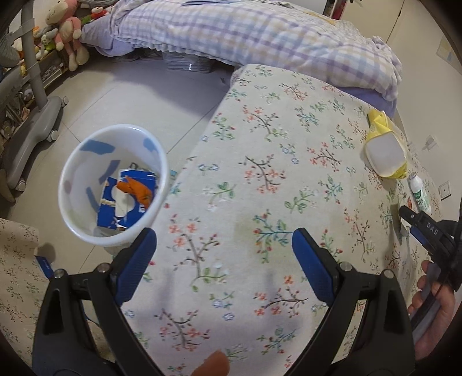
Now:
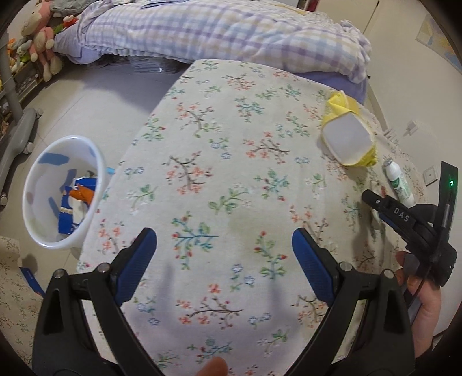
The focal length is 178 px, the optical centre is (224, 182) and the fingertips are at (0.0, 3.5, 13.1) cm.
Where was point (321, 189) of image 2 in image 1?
[365, 196]
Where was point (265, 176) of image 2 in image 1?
[325, 182]
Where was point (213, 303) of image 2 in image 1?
[286, 293]
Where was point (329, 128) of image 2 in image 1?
[373, 143]
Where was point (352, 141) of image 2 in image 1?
[389, 156]
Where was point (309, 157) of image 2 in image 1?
[356, 168]
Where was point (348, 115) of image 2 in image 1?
[389, 134]
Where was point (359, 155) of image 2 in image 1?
[393, 169]
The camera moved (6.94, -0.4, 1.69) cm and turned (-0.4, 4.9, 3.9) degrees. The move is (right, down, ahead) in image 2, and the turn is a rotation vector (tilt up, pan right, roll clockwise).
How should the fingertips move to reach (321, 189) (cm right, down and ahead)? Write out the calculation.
In image 1: (365, 196)
Lens distortion: too large to triangulate
Depth ≈ 20.9 cm
Right of the camera ≈ 12.8 cm
Down from the camera ≈ 0.9 cm
From the fingertips = (right, down, depth) − fingertips = (12.8, 0.9, 20.9) − (0.0, 3.5, 13.1) = (12.8, -2.6, 7.8) cm
Between the fingers? no
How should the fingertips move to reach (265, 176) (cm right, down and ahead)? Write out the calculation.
In image 1: (325, 182)
Lens distortion: too large to triangulate
Depth ≈ 20.5 cm
Right of the camera = (x − centre x) × depth ÷ focal length = (265 − 224) × 20.5 ÷ 178 = 4.7 cm
Down from the camera = (y − centre y) × depth ÷ focal length = (176 − 182) × 20.5 ÷ 178 = -0.7 cm
From the fingertips = (right, down, depth) − fingertips = (4.7, -0.7, 20.5) − (0.0, 3.5, 13.1) = (4.7, -4.2, 7.4) cm
Between the fingers? no
